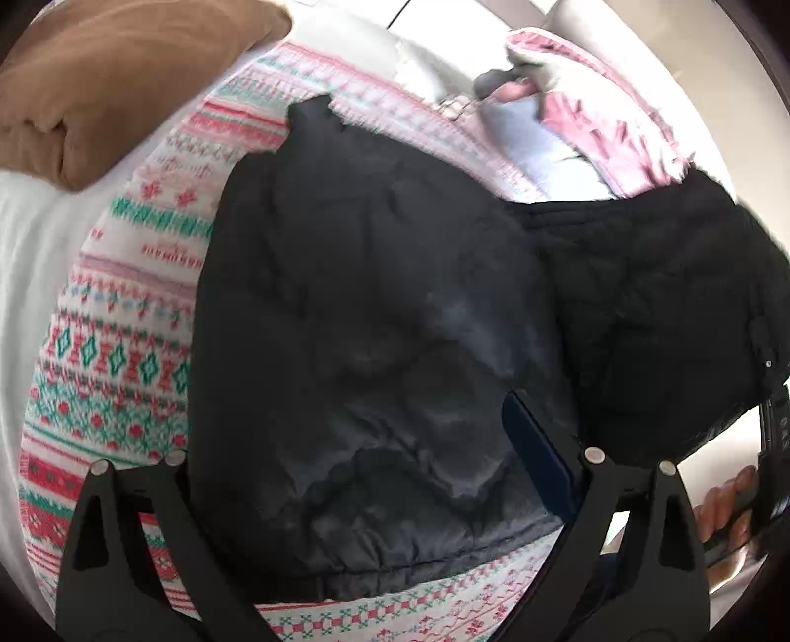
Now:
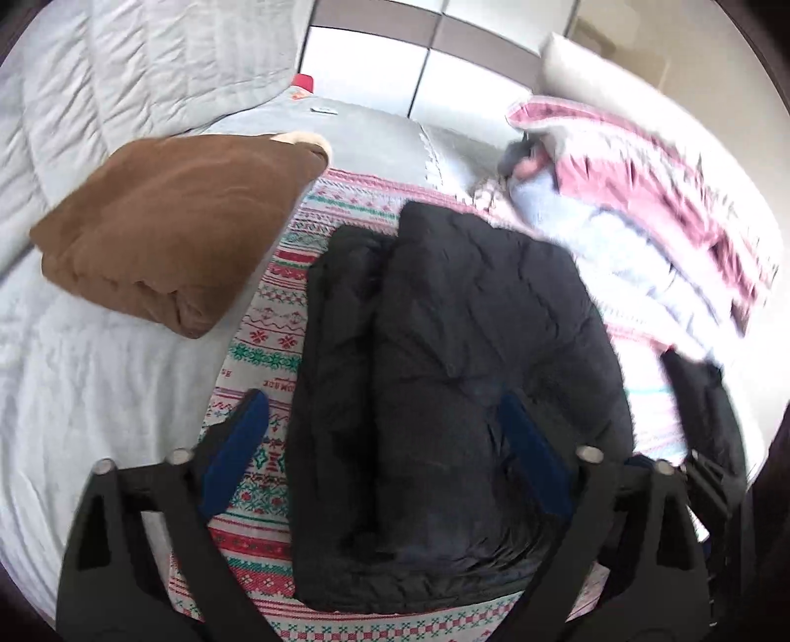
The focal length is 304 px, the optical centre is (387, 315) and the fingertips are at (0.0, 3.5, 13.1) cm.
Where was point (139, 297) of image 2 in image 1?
[26, 143]
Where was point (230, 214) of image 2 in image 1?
[158, 44]
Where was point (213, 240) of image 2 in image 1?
[127, 65]
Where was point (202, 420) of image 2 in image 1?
[55, 301]
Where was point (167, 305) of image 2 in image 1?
[51, 147]
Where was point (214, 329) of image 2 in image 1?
[99, 182]
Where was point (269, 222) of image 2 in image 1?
[201, 66]
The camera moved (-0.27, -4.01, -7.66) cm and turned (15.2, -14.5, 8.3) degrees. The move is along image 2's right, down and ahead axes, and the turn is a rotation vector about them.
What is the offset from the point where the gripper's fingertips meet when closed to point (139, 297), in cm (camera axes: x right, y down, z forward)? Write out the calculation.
Match in image 1: (26, 143)
Lens distortion: too large to triangulate
Depth ≈ 22.2 cm
Right of the camera ≈ -24.1 cm
Down from the camera ≈ -1.7 cm
Offset = (right, down, depth) - fingertips = (-24.1, -1.7, 22.2) - (0.0, 3.5, 13.1) = (-24.1, -5.2, 9.1) cm
Is that point where the fingertips would close? no
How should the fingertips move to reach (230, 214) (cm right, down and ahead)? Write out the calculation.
Match in image 1: (158, 44)
Lens distortion: too large to triangulate
Depth ≈ 26.7 cm
Right of the camera ≈ -15.9 cm
Down from the camera ≈ -10.2 cm
Offset = (right, down, depth) - fingertips = (-15.9, -10.2, 26.7) - (0.0, 3.5, 13.1) = (-15.9, -13.7, 13.6) cm
Is that point where the fingertips would close? no
